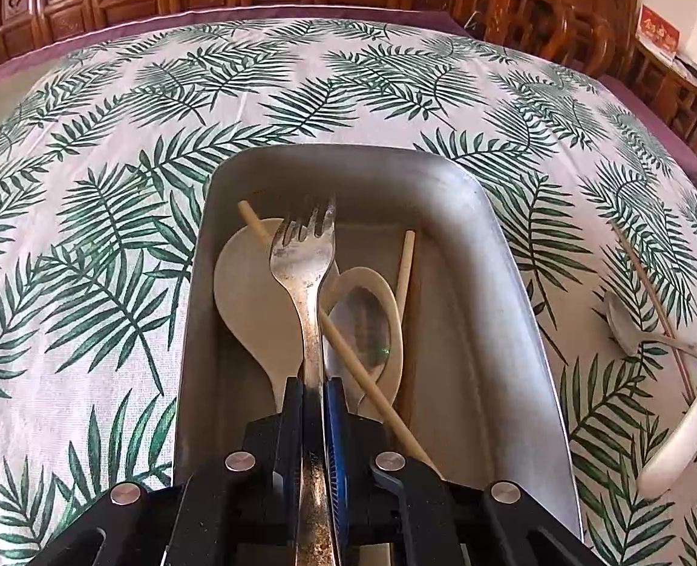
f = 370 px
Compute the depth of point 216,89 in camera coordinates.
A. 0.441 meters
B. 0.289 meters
B

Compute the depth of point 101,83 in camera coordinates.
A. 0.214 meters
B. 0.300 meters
B

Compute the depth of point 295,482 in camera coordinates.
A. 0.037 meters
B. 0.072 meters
B

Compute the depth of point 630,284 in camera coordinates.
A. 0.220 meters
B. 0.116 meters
A

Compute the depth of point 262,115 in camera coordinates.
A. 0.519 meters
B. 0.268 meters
B

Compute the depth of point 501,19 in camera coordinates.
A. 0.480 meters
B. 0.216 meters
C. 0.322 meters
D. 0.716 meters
D

